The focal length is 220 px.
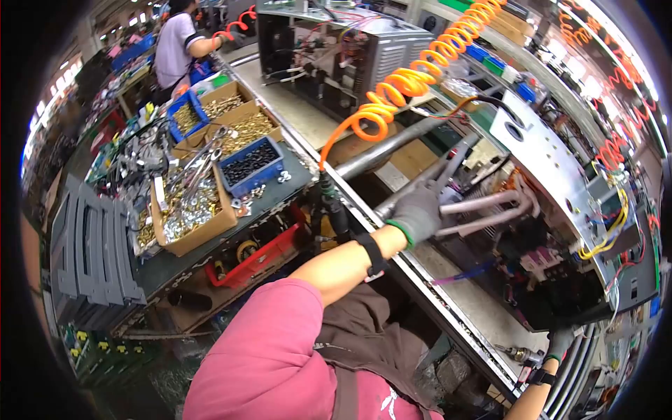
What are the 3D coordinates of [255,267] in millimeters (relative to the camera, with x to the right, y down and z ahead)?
(-343, 213, 723)

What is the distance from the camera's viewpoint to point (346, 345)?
15.38 inches

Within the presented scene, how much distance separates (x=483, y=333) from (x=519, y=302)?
37.6 cm

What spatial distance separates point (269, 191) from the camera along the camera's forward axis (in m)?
0.450

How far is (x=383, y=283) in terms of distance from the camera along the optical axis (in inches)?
19.82

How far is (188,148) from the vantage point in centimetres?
43.3

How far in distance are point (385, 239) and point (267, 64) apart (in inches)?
30.20

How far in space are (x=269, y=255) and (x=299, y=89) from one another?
0.609m

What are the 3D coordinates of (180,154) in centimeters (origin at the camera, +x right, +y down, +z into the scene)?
(-44.2, -14.6, 42.6)

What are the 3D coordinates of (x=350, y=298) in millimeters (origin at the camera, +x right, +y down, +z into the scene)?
(5, 216, 496)

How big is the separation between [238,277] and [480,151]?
0.975m

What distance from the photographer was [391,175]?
843 millimetres

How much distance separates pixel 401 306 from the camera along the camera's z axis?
0.505 m

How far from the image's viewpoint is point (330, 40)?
46.4 centimetres

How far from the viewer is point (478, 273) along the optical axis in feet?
1.402

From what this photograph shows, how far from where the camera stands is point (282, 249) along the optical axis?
0.765 metres

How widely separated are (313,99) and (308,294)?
1.974 feet
